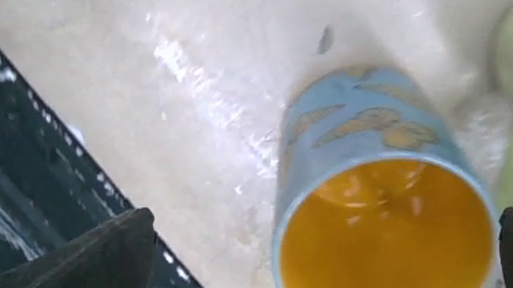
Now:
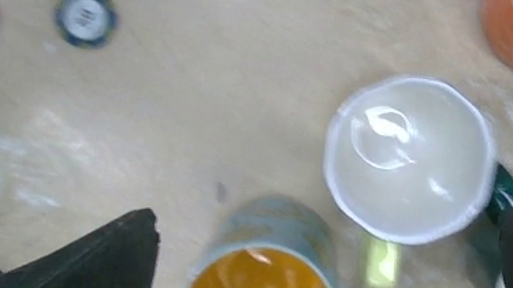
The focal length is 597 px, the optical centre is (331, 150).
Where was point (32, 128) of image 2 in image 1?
out of view
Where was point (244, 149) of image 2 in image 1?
out of view
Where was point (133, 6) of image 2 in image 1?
out of view
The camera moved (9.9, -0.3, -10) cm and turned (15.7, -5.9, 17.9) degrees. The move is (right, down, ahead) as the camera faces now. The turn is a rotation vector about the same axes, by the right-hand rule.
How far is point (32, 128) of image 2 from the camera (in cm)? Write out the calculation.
Same point in image 1: out of view, so can't triangulate
Depth by eye ~ 39.5 cm
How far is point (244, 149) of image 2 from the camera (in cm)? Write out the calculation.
Same point in image 1: out of view, so can't triangulate
Depth by eye ~ 40.1 cm
